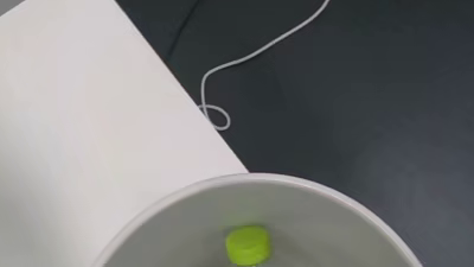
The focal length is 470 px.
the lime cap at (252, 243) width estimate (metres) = 0.03
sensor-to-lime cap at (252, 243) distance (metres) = 0.32
